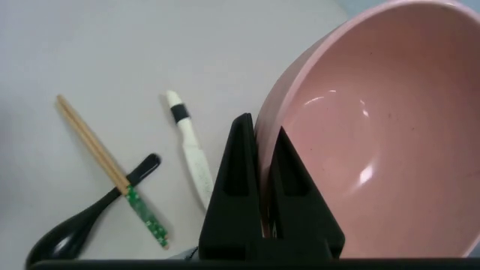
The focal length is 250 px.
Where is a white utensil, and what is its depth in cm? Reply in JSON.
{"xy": [191, 157], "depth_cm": 34.2}
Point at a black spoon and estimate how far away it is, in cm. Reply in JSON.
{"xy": [82, 225], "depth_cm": 25.2}
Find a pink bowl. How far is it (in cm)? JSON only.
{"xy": [376, 127], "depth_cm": 16.6}
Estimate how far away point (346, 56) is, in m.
0.134
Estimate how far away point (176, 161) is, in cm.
34.3
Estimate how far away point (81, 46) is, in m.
0.387
